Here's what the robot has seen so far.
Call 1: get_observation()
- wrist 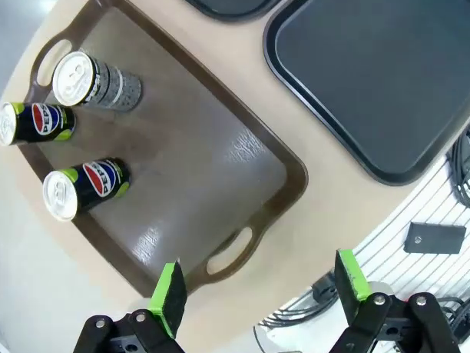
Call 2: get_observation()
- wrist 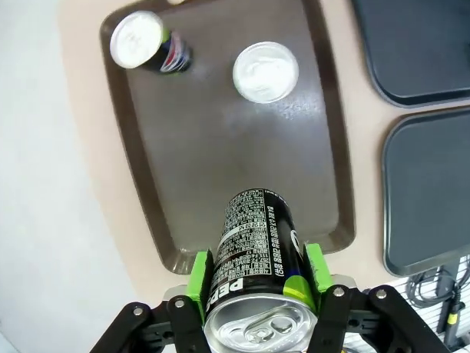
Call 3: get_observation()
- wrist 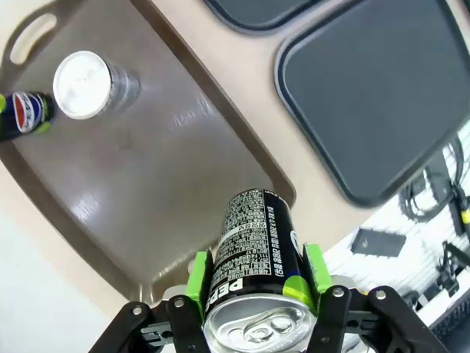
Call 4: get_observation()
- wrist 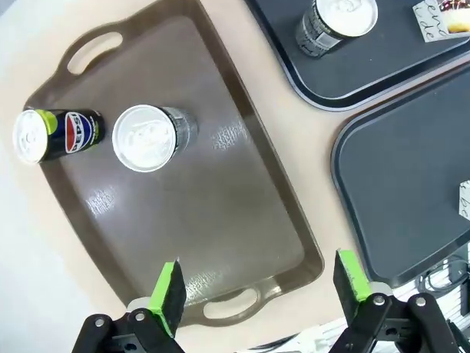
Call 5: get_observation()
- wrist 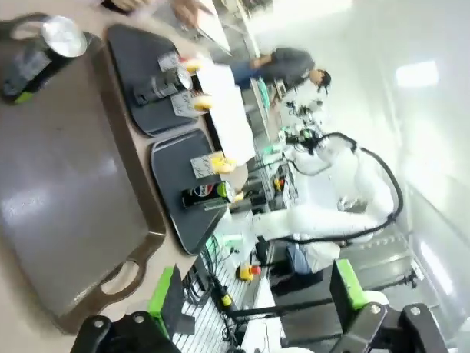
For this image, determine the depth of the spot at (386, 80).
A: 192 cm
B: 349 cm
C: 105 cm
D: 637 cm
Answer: B
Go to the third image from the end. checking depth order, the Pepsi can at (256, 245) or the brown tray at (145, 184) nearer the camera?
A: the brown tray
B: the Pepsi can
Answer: B
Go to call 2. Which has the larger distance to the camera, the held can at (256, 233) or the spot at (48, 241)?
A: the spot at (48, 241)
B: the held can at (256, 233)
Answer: A
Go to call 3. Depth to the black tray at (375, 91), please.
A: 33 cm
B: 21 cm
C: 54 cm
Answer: A
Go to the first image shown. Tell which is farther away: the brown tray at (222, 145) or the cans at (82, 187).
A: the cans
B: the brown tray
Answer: B
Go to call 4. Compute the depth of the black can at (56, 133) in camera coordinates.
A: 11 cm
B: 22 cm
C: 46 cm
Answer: B
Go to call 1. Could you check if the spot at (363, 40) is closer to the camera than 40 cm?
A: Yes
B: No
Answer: A
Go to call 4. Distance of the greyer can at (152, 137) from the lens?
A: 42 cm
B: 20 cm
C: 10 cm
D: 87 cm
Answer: B
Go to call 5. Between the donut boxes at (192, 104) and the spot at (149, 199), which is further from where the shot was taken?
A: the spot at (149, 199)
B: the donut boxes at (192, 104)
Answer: B
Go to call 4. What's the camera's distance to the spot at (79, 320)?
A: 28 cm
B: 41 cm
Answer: B
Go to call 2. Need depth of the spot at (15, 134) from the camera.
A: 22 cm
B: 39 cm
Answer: B
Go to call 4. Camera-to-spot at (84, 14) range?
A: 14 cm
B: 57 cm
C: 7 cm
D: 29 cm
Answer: D
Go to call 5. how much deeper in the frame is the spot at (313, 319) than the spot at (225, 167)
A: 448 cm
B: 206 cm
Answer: B
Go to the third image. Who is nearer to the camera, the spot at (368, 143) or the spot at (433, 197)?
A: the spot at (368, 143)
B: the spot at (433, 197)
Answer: A
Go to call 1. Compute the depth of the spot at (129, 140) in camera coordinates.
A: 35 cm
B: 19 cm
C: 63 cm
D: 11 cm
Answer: A
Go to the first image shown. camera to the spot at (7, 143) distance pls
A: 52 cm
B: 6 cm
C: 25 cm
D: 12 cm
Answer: C
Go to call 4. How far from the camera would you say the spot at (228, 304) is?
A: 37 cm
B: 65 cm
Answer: A
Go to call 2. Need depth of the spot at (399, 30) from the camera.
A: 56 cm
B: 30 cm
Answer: B
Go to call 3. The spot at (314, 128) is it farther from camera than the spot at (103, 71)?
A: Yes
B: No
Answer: A
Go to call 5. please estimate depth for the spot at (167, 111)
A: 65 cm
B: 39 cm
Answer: A
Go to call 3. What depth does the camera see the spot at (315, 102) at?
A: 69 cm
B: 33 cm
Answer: B
